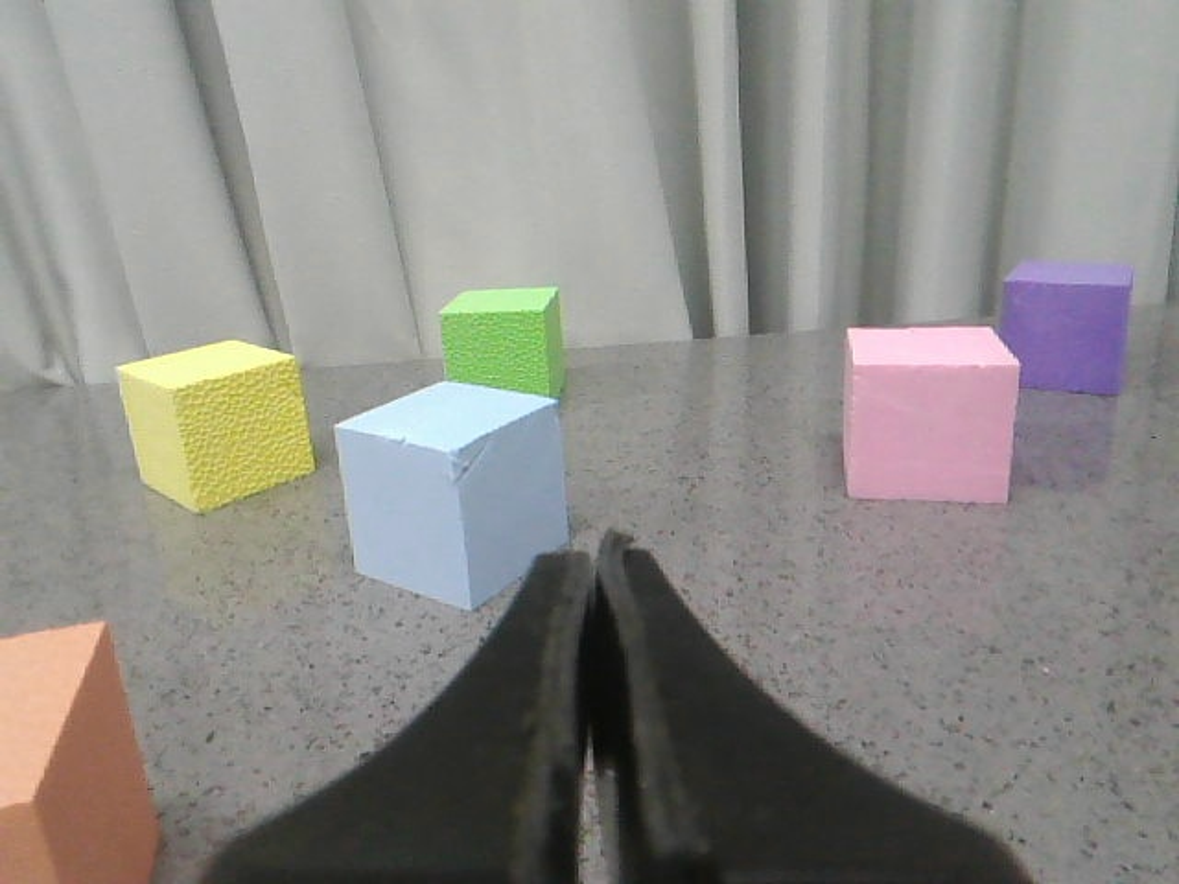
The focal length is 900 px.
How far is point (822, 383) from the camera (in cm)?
53.8
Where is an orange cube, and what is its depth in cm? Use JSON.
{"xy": [65, 765], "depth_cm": 17.1}
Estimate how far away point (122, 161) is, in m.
0.584
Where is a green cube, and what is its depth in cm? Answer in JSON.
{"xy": [501, 339], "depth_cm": 50.7}
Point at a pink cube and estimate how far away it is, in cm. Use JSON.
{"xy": [929, 413], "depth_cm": 36.6}
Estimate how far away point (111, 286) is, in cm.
62.3
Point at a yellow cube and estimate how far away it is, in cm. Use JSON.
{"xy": [214, 422], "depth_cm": 40.9}
